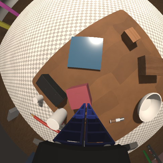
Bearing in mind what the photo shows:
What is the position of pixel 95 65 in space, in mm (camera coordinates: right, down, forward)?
(34, -40, 191)

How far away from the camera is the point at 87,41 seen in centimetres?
18.7

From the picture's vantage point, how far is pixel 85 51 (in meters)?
0.191

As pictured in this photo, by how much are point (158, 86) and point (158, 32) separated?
8.35 inches

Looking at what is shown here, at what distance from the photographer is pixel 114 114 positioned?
20.3cm

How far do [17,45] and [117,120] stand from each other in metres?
0.474

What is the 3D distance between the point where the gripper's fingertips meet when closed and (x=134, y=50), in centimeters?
20.0

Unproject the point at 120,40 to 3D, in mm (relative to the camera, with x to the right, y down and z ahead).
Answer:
(106, -117, 178)

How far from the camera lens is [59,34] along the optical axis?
0.205 meters

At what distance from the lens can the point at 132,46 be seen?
0.174m

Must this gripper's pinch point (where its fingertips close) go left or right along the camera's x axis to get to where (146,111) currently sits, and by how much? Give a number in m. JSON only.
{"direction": "right", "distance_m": 0.199}

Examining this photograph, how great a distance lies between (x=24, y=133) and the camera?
59.57 inches

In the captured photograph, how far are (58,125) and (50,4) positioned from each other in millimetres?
428

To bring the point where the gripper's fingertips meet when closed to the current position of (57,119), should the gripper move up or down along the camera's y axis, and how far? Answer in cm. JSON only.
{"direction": "down", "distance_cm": 5.3}

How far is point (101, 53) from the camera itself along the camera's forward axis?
185mm

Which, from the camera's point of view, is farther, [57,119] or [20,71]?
[20,71]

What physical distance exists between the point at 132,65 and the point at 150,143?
2.549 metres

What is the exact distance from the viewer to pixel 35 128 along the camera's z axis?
0.263 m

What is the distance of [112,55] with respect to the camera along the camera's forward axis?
187 millimetres

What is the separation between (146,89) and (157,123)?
7.72 inches

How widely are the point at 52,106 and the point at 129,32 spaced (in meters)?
0.307

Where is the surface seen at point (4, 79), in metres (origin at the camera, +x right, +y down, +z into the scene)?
(-0.405, -0.009, 0.270)

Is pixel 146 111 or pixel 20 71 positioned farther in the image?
pixel 20 71

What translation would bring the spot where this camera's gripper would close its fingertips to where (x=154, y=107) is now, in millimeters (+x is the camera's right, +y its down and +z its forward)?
(224, 51, 46)
